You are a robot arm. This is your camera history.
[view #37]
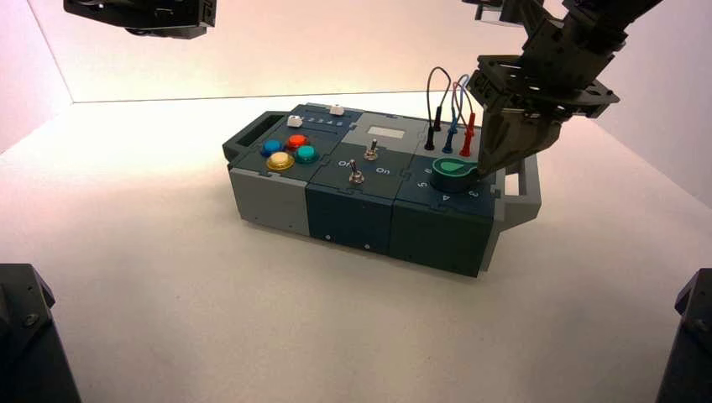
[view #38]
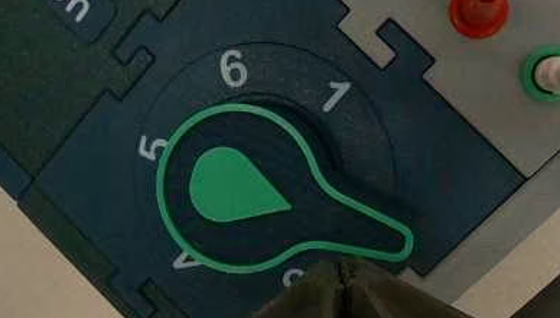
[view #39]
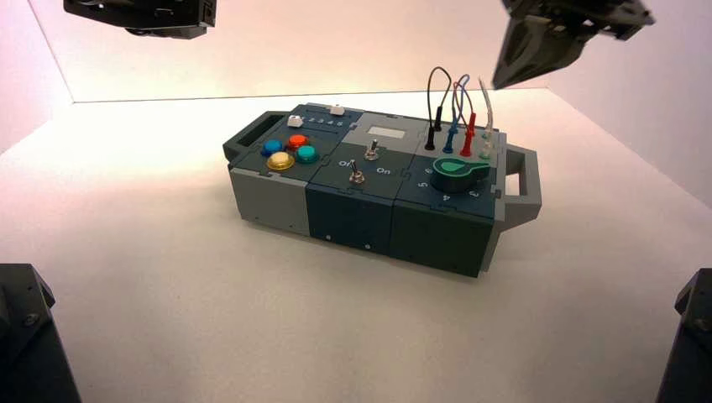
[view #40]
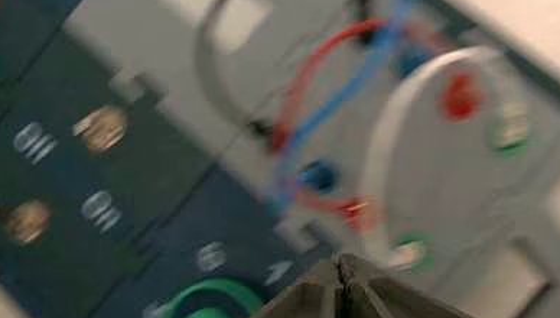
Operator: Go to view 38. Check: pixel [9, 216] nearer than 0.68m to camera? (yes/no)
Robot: Yes
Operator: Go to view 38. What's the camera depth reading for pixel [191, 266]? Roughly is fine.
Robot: Roughly 0.18m
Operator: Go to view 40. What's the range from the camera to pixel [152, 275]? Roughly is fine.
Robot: Roughly 0.26m
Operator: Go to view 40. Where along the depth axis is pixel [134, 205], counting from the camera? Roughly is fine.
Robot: Roughly 0.26m
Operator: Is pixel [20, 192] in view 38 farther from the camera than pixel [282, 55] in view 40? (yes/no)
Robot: No
